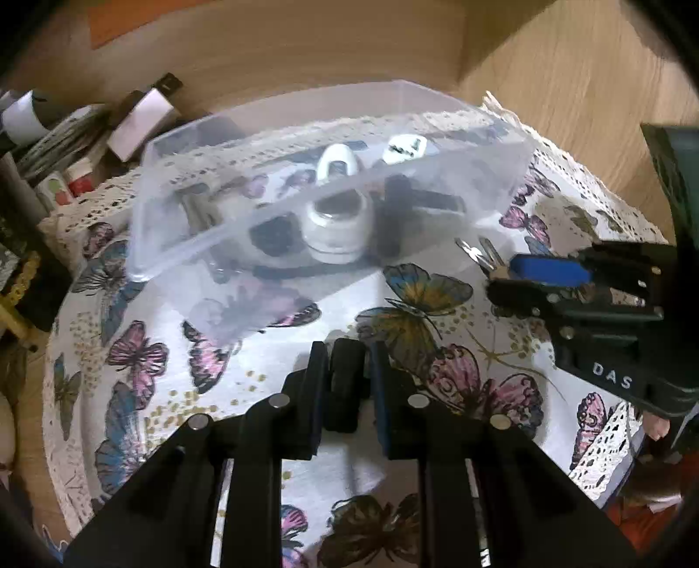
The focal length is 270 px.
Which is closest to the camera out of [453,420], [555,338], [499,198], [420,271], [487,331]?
[453,420]

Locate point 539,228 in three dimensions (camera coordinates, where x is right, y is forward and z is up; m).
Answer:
(0.171, 0.195, 0.048)

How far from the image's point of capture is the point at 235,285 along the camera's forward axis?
0.332ft

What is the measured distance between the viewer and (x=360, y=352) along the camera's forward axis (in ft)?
0.388

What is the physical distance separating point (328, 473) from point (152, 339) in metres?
0.121

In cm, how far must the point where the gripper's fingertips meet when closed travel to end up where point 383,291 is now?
4.2

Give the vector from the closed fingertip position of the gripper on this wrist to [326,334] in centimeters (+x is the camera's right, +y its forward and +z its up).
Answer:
(-1.2, 0.5, 0.8)

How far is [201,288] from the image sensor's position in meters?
0.090

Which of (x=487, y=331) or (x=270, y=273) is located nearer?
(x=270, y=273)

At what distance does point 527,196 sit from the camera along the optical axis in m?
0.223

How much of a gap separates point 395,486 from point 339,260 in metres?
0.110

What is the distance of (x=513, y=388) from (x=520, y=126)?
0.346 metres

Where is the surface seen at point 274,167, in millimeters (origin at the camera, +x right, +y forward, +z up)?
(-72, 234, 110)

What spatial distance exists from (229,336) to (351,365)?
0.208ft

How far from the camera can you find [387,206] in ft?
0.384

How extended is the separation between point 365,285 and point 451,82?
0.420m

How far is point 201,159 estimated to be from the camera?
0.669 feet

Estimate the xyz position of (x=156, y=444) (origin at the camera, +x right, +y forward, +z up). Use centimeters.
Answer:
(-9.7, 8.9, -8.1)

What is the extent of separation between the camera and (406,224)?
0.454ft

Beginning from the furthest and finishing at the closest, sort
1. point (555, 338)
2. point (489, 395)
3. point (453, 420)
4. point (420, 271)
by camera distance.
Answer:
point (420, 271) > point (489, 395) > point (555, 338) > point (453, 420)

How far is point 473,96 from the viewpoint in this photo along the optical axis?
0.325m

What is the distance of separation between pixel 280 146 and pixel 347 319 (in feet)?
0.673

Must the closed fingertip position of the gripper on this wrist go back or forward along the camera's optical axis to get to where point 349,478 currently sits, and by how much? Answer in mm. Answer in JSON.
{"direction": "back", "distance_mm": 38}

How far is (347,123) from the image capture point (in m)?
0.270

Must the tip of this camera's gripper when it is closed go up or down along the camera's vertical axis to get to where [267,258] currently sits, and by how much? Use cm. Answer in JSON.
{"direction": "up", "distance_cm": 4.4}
